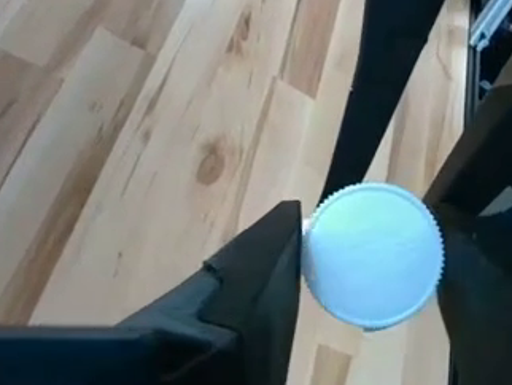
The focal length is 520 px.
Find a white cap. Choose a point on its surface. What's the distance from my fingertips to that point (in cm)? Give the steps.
Where the fingertips would meet: at (375, 227), depth ≈ 11.0 cm
White cap: at (372, 234), depth ≈ 9.1 cm
Forward = object depth - fingertip depth = 9.1 - 11.0 = -1.9 cm
Right of the fingertips ≈ -0.2 cm
Down from the fingertips ≈ -0.2 cm
Distance = sqrt(forward^2 + right^2 + down^2) = sqrt((-1.9)^2 + (-0.2)^2 + (-0.2)^2) = 1.9 cm
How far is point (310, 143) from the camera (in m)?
0.428
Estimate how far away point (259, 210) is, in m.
0.378
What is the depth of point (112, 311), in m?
0.298
